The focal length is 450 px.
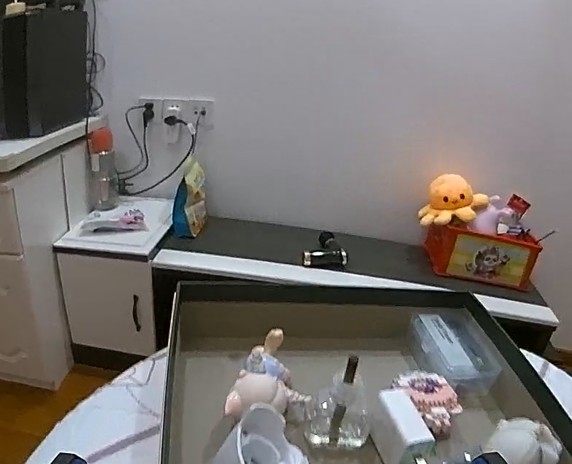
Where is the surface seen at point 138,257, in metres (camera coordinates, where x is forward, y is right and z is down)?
(1.158, -0.392, 0.058)

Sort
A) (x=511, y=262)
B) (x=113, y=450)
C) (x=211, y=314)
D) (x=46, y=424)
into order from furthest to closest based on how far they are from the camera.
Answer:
1. (x=511, y=262)
2. (x=46, y=424)
3. (x=211, y=314)
4. (x=113, y=450)

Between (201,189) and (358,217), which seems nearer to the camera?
(201,189)

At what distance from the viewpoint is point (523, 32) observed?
47.26 inches

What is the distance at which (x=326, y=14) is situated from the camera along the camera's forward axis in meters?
1.253

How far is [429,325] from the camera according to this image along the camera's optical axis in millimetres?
393

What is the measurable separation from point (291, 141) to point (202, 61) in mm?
379

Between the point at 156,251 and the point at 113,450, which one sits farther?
the point at 156,251

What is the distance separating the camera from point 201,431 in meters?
0.288

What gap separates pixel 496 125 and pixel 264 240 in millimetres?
837

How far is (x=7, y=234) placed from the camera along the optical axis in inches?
38.63

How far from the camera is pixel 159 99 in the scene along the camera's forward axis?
4.514 feet

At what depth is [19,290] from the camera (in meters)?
1.051

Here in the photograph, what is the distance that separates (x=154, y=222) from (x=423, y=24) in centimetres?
101.5

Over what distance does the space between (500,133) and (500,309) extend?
0.580m

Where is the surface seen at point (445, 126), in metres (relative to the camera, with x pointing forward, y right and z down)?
(1.345, 0.499, -0.351)

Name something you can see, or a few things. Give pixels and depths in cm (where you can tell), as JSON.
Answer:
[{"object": "glass bottle", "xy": [337, 415]}, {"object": "pig figurine", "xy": [261, 387], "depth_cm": 28.3}, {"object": "clear case", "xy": [453, 343]}, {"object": "white charger", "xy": [402, 430], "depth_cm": 25.9}]

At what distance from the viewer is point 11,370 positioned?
1174mm
